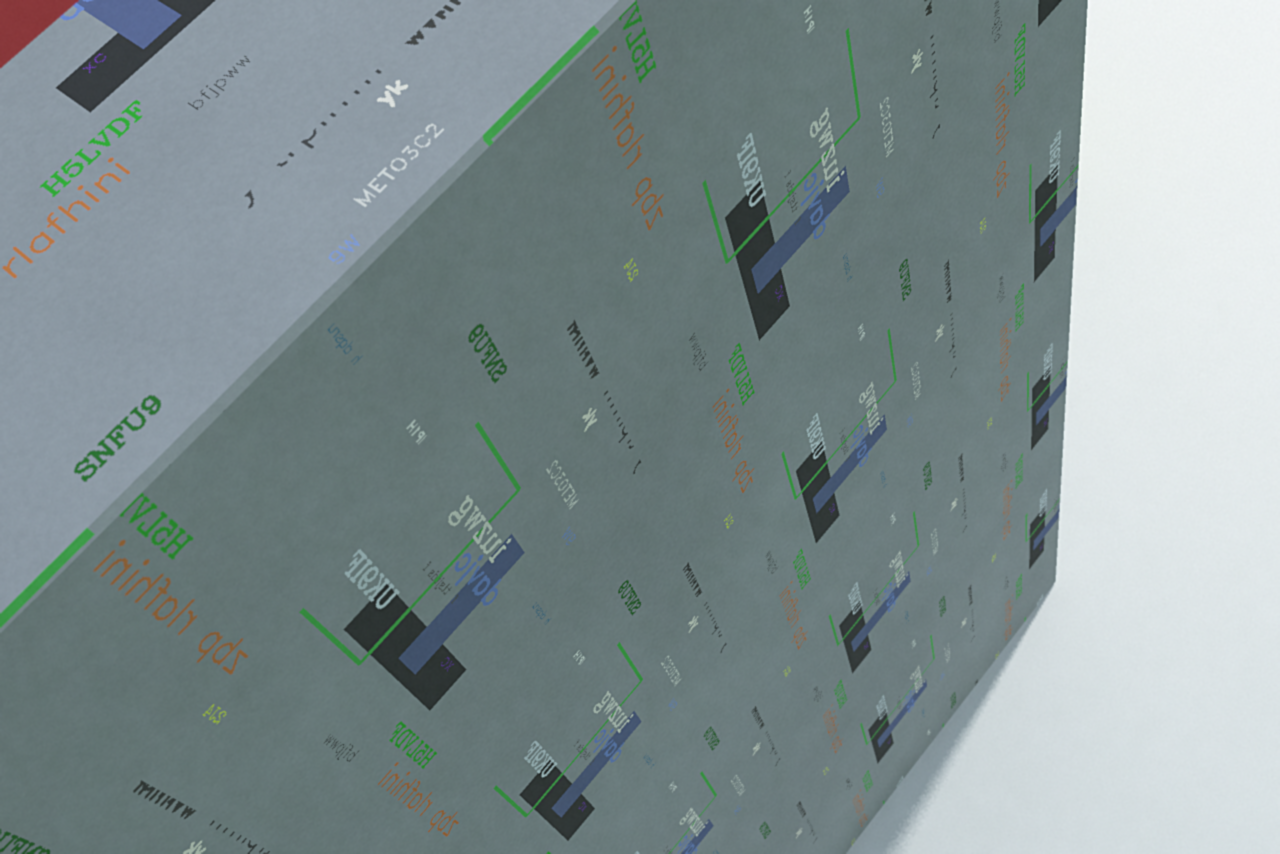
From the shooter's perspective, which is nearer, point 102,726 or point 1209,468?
point 102,726

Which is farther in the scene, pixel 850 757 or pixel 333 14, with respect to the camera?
pixel 850 757

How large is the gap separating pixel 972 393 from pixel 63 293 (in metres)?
0.18

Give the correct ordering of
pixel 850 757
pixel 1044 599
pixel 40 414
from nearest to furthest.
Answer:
pixel 40 414 → pixel 850 757 → pixel 1044 599

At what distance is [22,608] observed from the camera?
0.12 metres

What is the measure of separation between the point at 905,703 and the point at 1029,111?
17.3 centimetres

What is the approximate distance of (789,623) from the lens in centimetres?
26.2

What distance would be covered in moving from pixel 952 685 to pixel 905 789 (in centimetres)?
3.4

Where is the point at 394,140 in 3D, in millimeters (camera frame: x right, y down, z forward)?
(-23, -27, 137)

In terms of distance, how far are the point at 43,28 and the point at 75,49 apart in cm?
167.7

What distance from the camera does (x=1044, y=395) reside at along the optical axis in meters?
0.31

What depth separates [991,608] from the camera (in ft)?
1.21

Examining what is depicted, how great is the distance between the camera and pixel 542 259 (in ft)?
0.49

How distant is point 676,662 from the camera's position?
232mm

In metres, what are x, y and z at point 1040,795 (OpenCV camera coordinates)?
(0.106, 0.098, 0.382)

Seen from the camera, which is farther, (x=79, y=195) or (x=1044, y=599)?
(x=1044, y=599)

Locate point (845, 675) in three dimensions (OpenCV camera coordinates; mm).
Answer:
(43, 52, 304)

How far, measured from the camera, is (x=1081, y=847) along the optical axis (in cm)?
37.4

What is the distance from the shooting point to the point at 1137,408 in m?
0.43

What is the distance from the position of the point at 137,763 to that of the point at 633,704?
98mm

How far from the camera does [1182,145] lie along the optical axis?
474 millimetres

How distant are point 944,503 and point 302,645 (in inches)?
6.81

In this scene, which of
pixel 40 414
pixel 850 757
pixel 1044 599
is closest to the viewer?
pixel 40 414
